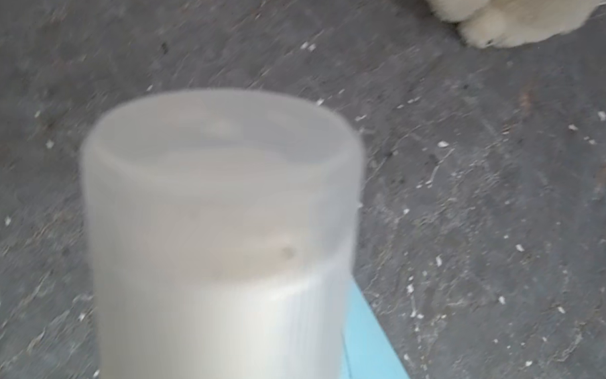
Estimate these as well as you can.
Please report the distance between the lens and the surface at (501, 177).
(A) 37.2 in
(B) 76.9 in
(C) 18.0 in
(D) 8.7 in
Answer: (C) 18.0 in
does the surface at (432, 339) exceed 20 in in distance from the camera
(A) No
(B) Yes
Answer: (A) No
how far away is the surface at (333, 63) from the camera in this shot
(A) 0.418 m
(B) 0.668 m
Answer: (A) 0.418 m
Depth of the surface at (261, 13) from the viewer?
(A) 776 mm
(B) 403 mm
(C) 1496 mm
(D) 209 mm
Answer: (B) 403 mm
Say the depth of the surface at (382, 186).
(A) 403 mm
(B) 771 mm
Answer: (A) 403 mm
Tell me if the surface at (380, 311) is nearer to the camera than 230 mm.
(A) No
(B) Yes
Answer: (A) No
